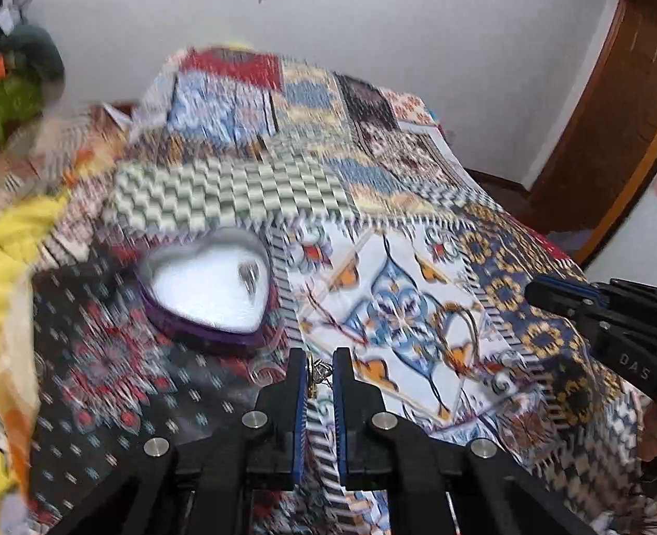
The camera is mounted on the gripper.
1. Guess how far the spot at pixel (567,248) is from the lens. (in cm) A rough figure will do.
131 cm.
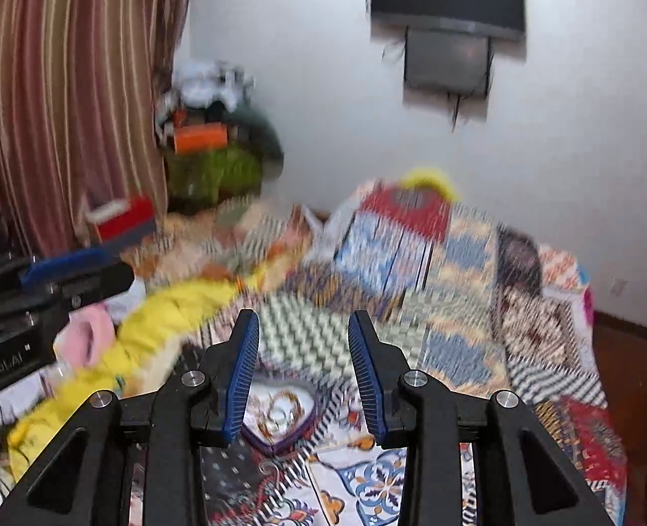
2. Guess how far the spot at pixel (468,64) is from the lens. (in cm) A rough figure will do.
103 cm.
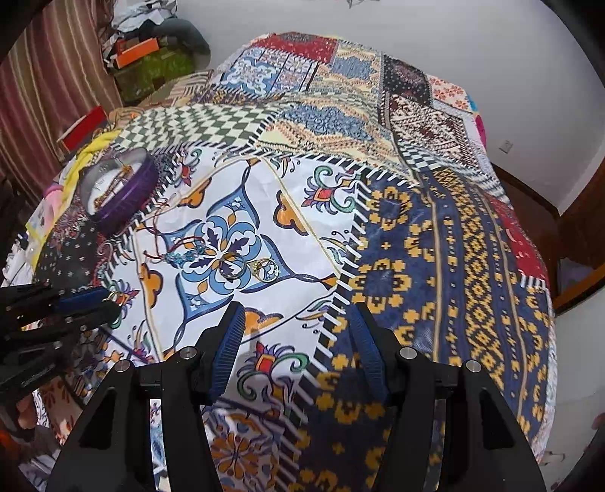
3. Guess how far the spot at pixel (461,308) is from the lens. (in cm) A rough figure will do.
11 cm.
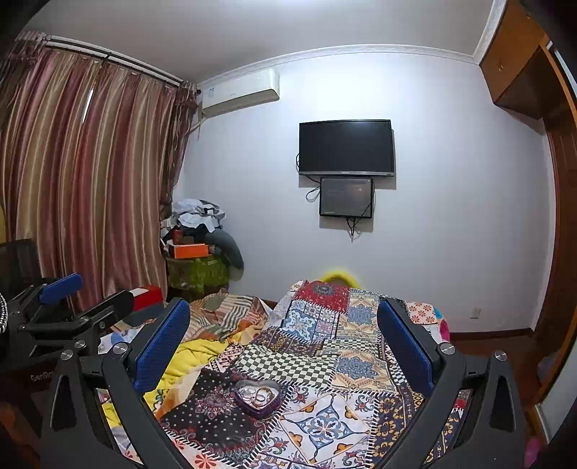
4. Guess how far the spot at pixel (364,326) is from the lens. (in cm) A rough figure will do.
79 cm.
